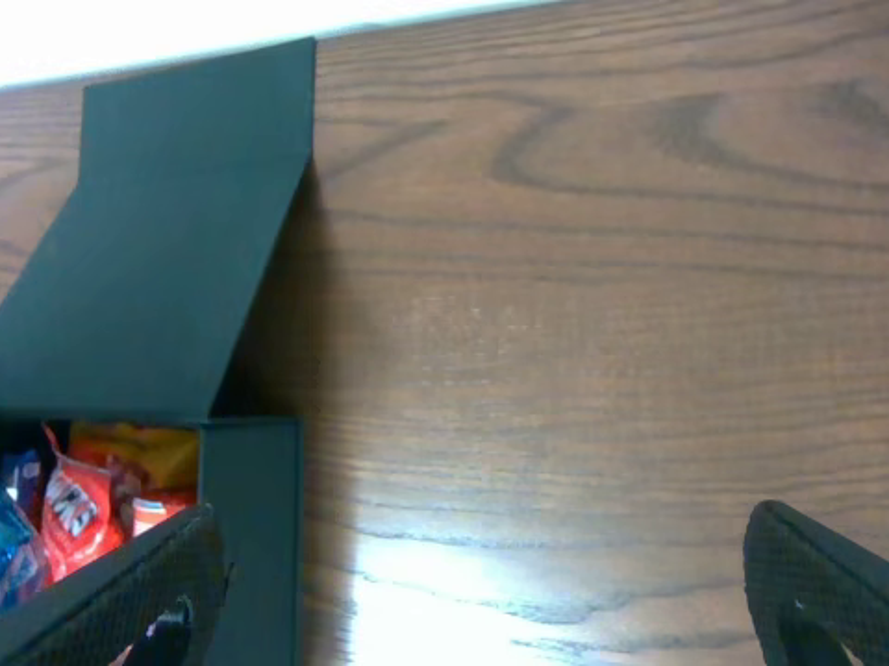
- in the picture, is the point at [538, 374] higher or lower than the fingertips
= higher
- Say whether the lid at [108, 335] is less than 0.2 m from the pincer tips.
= no
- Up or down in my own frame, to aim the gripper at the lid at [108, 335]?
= down
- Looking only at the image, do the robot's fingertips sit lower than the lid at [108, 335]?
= yes
